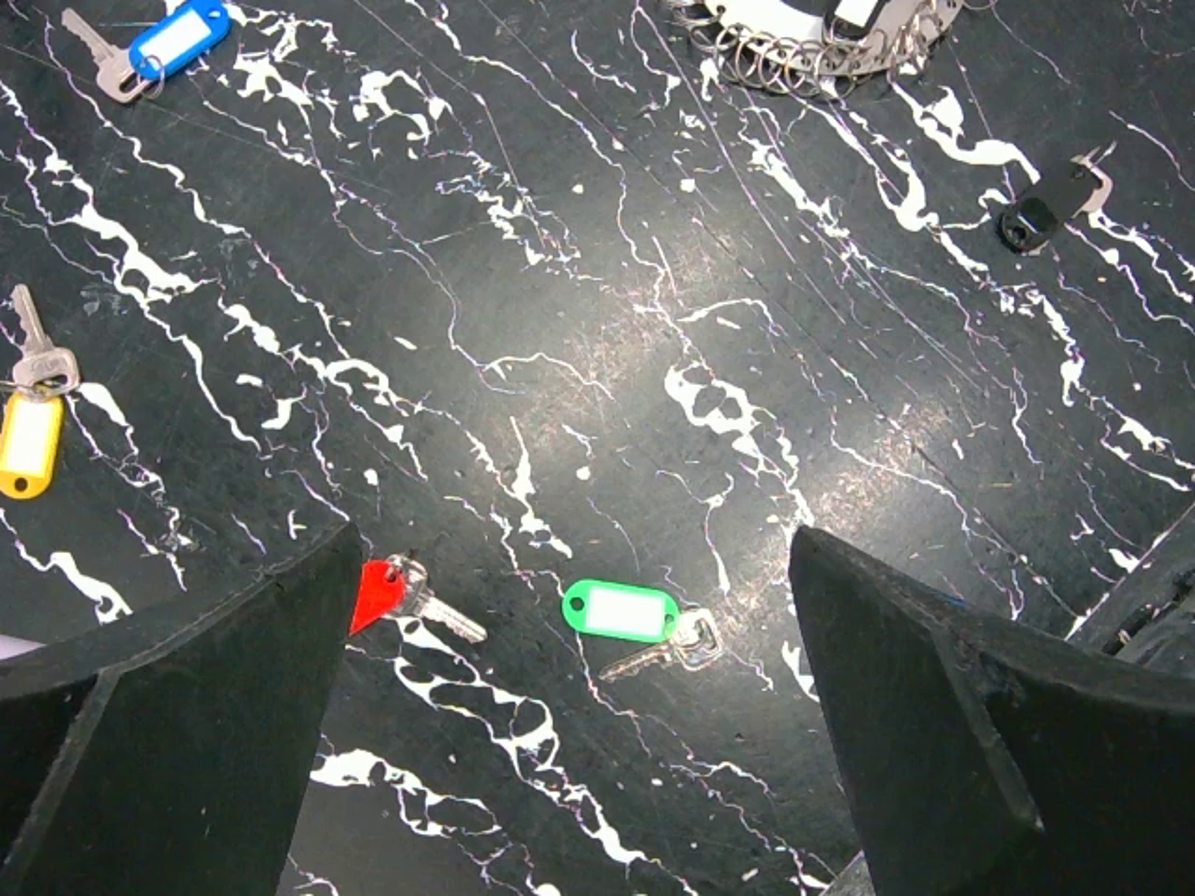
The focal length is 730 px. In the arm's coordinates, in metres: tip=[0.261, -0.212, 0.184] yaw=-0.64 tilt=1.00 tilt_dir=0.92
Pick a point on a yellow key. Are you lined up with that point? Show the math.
Yellow key: at (28, 445)
Spot straight below the gripper: (568, 546)
Error right in the picture ≈ -0.230 m
Error up in the picture ≈ 0.042 m
Picture right, in the arm's axes = (cos(yaw), sin(yaw)) = (cos(-0.64), sin(-0.64)) = (0.802, -0.597)
Picture up, in the arm's axes = (-sin(yaw), cos(yaw)) = (0.597, 0.802)
Move = error right × picture right + error up × picture up = -0.230 × (0.802, -0.597) + 0.042 × (0.597, 0.802) = (-0.159, 0.171) m
Target = tip + move = (0.261, -0.212) + (-0.159, 0.171) = (0.102, -0.041) m
Length of the move = √((-0.159)² + 0.171²) = 0.233 m
Lined up (within 0.02 m)? 0.233 ≥ 0.02, so no
